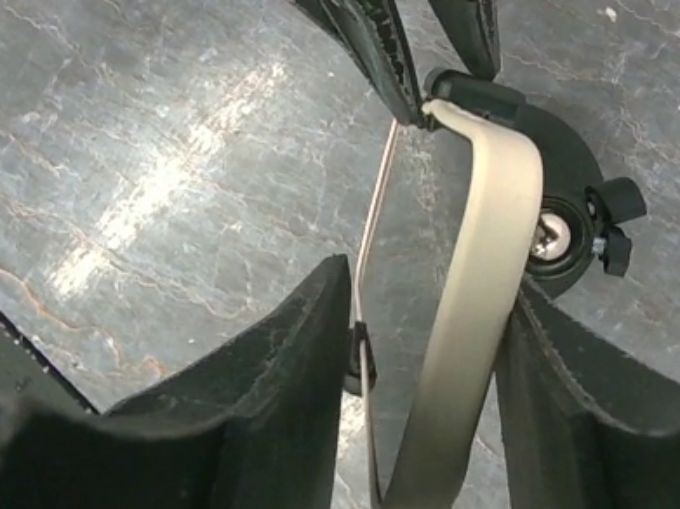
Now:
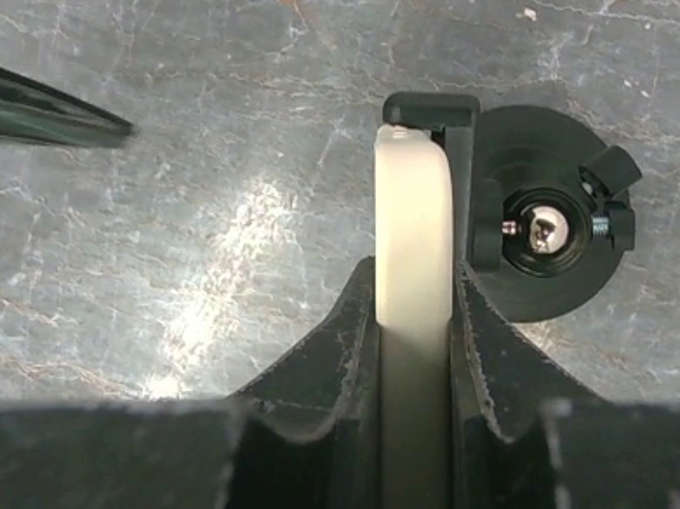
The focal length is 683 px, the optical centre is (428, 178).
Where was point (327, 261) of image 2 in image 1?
[347, 191]
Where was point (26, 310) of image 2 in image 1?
[31, 151]
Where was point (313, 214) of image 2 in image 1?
[347, 142]
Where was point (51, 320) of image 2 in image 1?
[54, 168]
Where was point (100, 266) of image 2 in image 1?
[118, 130]
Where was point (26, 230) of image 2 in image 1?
[53, 72]
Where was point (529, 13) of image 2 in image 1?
[610, 12]
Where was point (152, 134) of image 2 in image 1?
[208, 15]
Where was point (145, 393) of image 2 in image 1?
[130, 266]
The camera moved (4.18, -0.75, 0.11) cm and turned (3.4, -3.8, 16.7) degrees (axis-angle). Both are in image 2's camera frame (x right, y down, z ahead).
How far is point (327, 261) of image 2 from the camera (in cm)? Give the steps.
Same point in image 1: (347, 191)
Lens distortion: small
Without the rotation = (347, 191) rotated by (-3.4, 3.8, -16.7) degrees = (405, 247)
Parallax in x = 405 − 327 = 78 px
Pixels from centre = 405 − 428 = -23 px
Depth = (focal length × move right − pixels from centre × move ahead) / parallax = (683 × 4.18 − (-23) × 0.11) / 78 = (2854.94 − (-2.53)) / 78 = 2857.47 / 78 = 36.6 cm
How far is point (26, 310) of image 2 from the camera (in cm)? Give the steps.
Same point in image 1: (31, 151)
Lens distortion: small
Without the rotation = (31, 151) rotated by (-3.4, 3.8, -16.7) degrees = (102, 296)
Parallax in x = 102 − 26 = 76 px
Pixels from centre = 102 − 428 = -326 px
Depth = (focal length × move right − pixels from centre × move ahead) / parallax = (683 × 4.18 − (-326) × 0.11) / 76 = (2854.94 − (-35.86)) / 76 = 2890.8 / 76 = 38.0 cm
